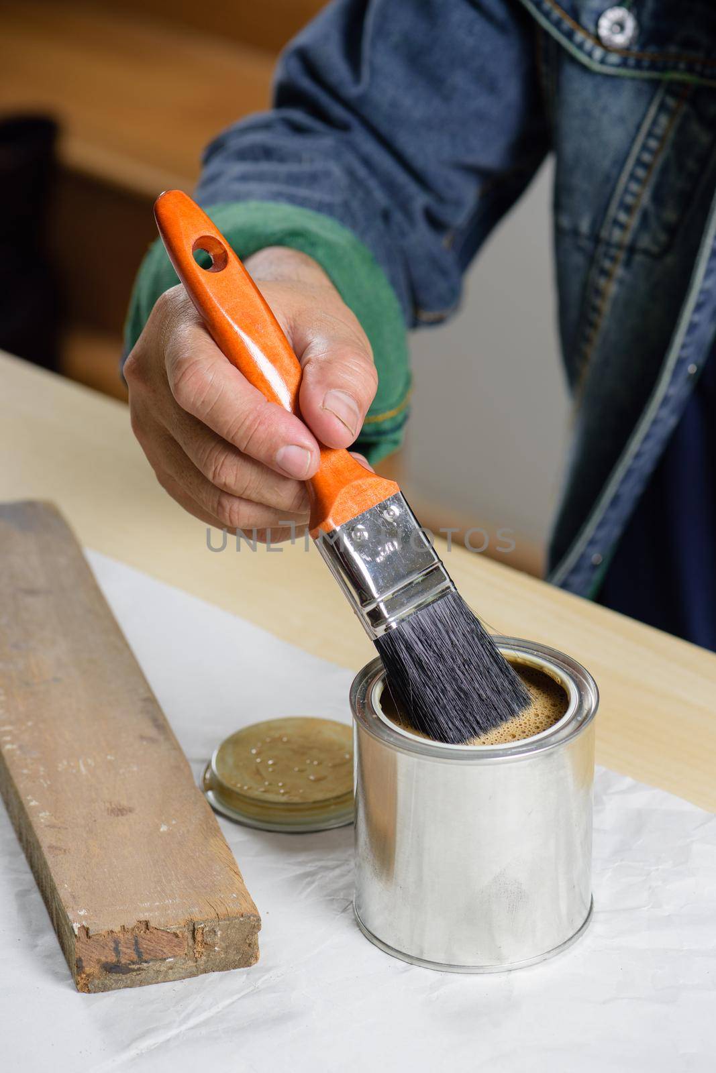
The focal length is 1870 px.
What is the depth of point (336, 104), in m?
1.020
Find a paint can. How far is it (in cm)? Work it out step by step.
Location: (477, 831)
Edges: (441, 969), (522, 641)
Apparent size = sqrt((522 - 441)^2 + (969 - 641)^2) = 338 px
Real size ≈ 11.4 cm
Depth = focal length * real size / apparent size = 1870 * 11.4 / 338 = 63.1 cm
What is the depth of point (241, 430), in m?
0.672
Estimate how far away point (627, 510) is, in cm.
102.6
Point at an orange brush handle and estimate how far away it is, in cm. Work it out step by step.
Location: (258, 348)
Edges: (164, 193), (358, 512)
Apparent size = sqrt((358 - 164)^2 + (512 - 193)^2) = 373 px
Real size ≈ 13.5 cm
Depth = focal length * real size / apparent size = 1870 * 13.5 / 373 = 67.7 cm
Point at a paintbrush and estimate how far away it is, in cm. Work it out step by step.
Location: (356, 516)
Edges: (163, 194), (485, 731)
Apparent size = sqrt((485 - 163)^2 + (731 - 194)^2) = 626 px
Real size ≈ 21.8 cm
Depth = focal length * real size / apparent size = 1870 * 21.8 / 626 = 65.1 cm
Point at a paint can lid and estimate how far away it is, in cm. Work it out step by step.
Location: (284, 775)
Edges: (202, 781), (352, 770)
Apparent size = sqrt((352 - 202)^2 + (781 - 770)^2) = 150 px
Real size ≈ 5.9 cm
Depth = focal length * real size / apparent size = 1870 * 5.9 / 150 = 73.6 cm
